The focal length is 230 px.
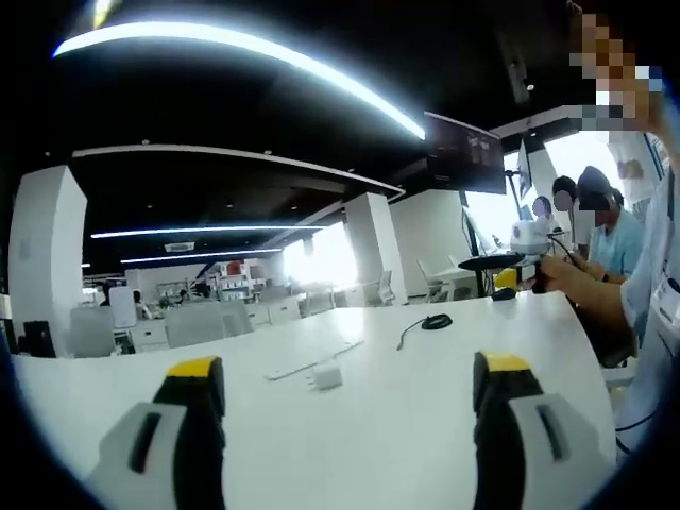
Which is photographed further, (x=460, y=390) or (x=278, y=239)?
(x=278, y=239)

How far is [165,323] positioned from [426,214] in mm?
5108

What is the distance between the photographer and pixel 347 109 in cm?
242.8

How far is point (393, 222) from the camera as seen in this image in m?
5.567

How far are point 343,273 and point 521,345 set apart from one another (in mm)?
5546

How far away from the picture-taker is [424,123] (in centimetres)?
81.2

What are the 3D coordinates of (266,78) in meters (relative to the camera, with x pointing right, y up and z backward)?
(-0.794, 1.784, -1.647)

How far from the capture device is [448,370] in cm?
32.4

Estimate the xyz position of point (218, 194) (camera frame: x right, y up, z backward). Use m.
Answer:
(-2.354, 1.105, -3.610)

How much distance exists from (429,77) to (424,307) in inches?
104.30

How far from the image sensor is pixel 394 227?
5.541 metres

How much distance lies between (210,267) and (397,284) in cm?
529.5

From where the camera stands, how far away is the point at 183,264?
543.2 centimetres

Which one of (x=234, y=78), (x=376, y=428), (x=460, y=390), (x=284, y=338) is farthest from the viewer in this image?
(x=234, y=78)

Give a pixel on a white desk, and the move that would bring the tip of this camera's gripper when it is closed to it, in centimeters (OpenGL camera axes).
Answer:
[426, 426], offset (10.1, -15.7, -7.3)

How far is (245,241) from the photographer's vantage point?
6.183 metres

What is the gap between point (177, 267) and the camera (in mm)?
5285

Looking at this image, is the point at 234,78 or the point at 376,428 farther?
the point at 234,78
